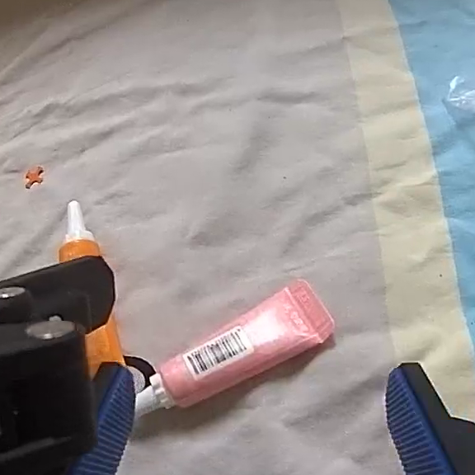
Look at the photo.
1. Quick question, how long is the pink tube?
6.6 centimeters
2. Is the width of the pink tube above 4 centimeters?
no
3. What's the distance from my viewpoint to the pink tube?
16.4 centimeters
